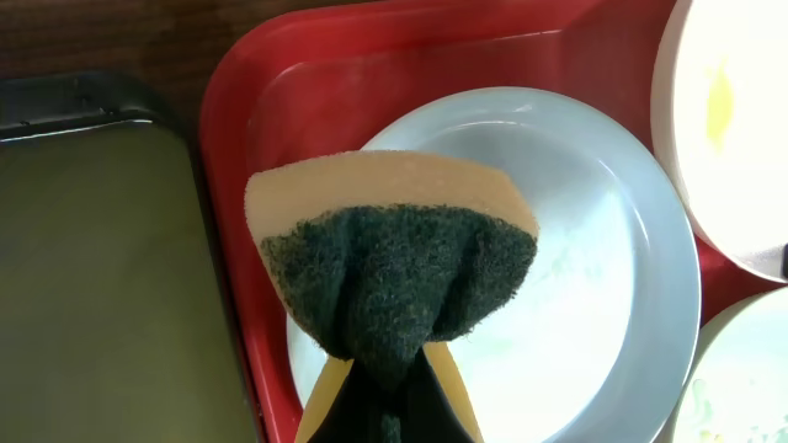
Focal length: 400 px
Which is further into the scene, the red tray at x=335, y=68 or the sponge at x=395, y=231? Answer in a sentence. Of the red tray at x=335, y=68 and the sponge at x=395, y=231, the one sitting further away is the red tray.
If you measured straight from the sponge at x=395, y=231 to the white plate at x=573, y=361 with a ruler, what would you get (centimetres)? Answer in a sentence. The Euclidean distance from the sponge at x=395, y=231 to the white plate at x=573, y=361 measures 16.8 cm.
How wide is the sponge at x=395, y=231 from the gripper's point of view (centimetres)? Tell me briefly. The sponge at x=395, y=231 is roughly 4.5 cm across.
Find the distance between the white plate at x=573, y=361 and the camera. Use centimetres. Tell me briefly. The white plate at x=573, y=361 sits 19.6 cm from the camera.
